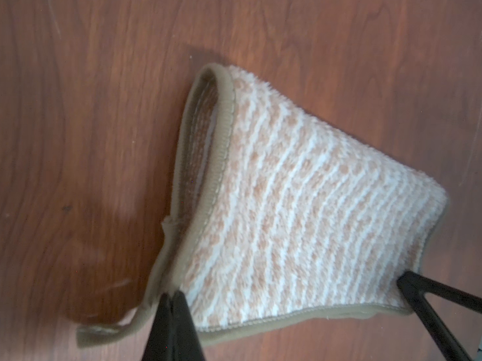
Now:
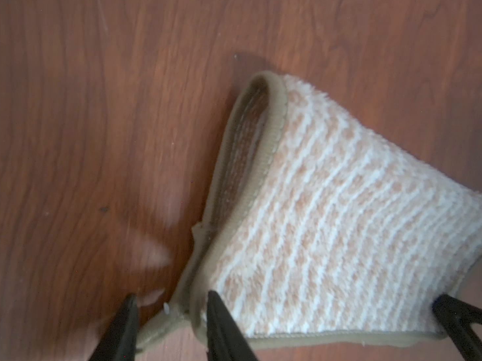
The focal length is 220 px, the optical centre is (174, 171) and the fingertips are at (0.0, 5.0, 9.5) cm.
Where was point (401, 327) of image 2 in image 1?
[360, 300]
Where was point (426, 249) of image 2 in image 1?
[381, 227]
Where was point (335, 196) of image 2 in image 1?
[288, 181]
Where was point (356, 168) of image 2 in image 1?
[302, 152]
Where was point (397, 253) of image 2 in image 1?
[352, 231]
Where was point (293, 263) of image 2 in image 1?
[255, 247]
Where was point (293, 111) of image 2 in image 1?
[241, 96]
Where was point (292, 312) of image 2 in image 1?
[260, 296]
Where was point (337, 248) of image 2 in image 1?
[296, 230]
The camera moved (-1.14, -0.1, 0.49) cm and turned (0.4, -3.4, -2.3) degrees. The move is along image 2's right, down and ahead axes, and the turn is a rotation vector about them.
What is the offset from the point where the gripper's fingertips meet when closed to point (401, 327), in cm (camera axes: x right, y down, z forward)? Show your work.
In image 1: (360, 300)
Lens distortion: small
With the camera's turn undone = (360, 300) rotated by (-0.4, 3.4, 2.3) degrees = (379, 317)
Disparity in x = 379 − 401 = -22 px
Pixels from centre = 379 − 174 = 205 px
Depth = (focal length × move right − pixels from centre × move ahead) ÷ disparity = (220 × (-1.14) − 205 × 0.49) ÷ (-22) = (-250.8 − 100.45) ÷ (-22) = -351.25 ÷ (-22) = 16.0 cm
Right of the camera ≈ 16.6 cm
Down from the camera ≈ 10.7 cm
Offset = (right, down, depth) − fingertips = (16.6, 10.7, 16.0) − (0.0, 5.0, 9.5) = (16.6, 5.7, 6.5) cm
Between the fingers? no
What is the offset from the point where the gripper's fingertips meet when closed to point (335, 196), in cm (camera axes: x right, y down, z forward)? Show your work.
In image 1: (288, 181)
Lens distortion: small
With the camera's turn undone = (288, 181) rotated by (-0.4, 3.4, 2.3) degrees = (305, 188)
Disparity in x = 305 − 335 = -30 px
Pixels from centre = 305 − 174 = 131 px
Depth = (focal length × move right − pixels from centre × move ahead) ÷ disparity = (220 × (-1.14) − 131 × 0.49) ÷ (-30) = (-250.8 − 64.19) ÷ (-30) = -314.99 ÷ (-30) = 10.5 cm
Right of the camera = (x − centre x) × depth ÷ focal length = (335 − 174) × 10.5 ÷ 220 = 7.7 cm
Down from the camera = (y − centre y) × depth ÷ focal length = (196 − 171) × 10.5 ÷ 220 = 1.2 cm
Offset = (right, down, depth) − fingertips = (7.7, 1.2, 10.5) − (0.0, 5.0, 9.5) = (7.7, -3.8, 1.0) cm
Between the fingers? no
